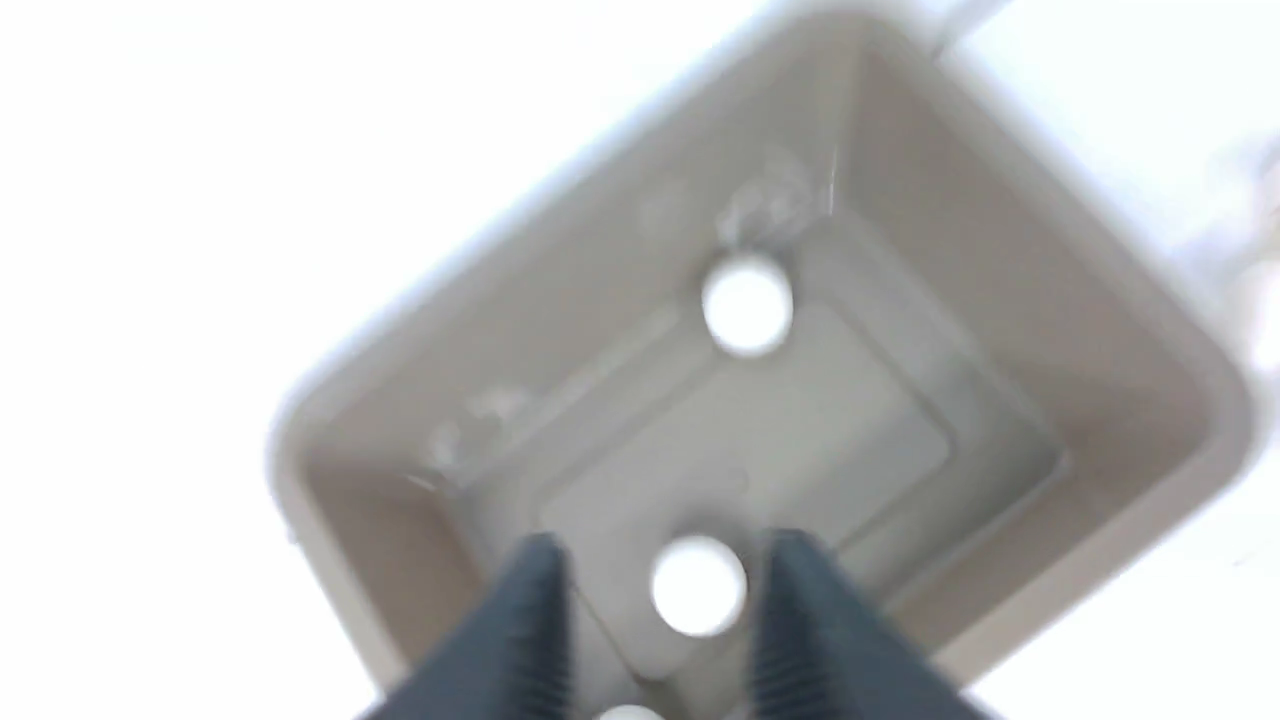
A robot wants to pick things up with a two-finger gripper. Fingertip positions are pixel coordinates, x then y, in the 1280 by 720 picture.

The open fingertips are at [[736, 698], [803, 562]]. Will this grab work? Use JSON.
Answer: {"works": false, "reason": "slips"}

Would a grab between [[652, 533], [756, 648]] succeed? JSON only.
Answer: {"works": true}

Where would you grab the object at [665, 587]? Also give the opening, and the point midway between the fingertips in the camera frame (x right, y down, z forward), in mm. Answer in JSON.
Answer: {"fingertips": [[666, 653], [737, 524]], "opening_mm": 57, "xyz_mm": [23, 86, 358]}

